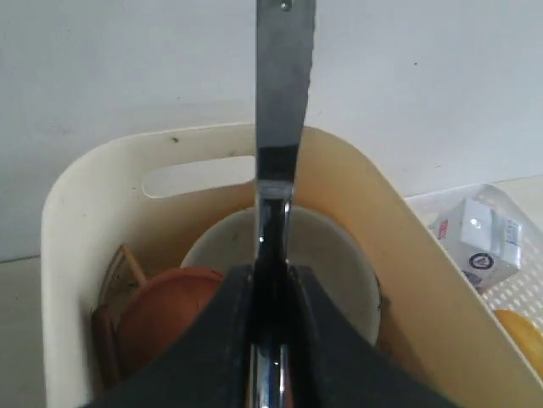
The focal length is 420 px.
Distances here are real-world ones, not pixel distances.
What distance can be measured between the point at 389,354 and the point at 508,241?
0.113 m

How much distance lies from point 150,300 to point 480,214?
0.225 m

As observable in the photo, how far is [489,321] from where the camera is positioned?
0.189m

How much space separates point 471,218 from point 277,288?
0.746ft

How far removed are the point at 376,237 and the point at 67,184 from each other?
6.65 inches

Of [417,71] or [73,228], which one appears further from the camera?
[417,71]

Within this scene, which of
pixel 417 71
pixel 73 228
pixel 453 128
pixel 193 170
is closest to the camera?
pixel 73 228

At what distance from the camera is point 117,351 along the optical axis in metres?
0.231

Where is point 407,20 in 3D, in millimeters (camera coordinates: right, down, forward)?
(87, -103, 265)

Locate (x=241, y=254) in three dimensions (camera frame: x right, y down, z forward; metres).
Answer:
(-0.019, 0.047, 0.285)

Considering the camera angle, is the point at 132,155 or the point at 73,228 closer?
the point at 73,228

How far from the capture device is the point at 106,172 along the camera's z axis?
0.723 feet

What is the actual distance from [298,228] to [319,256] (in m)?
0.023

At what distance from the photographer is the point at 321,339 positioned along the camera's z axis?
0.079m

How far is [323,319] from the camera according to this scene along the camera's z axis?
0.087m

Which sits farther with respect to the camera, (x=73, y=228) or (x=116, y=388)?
(x=73, y=228)

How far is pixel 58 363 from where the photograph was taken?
0.147 m

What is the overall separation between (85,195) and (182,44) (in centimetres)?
9.4

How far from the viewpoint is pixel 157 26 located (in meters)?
0.215

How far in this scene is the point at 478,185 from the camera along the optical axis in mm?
341

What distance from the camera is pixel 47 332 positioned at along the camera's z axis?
0.146m

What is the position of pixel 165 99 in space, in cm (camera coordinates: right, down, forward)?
(-6.2, -5.1, 25.1)

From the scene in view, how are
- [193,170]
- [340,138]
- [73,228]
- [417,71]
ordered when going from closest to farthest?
[73,228]
[340,138]
[193,170]
[417,71]
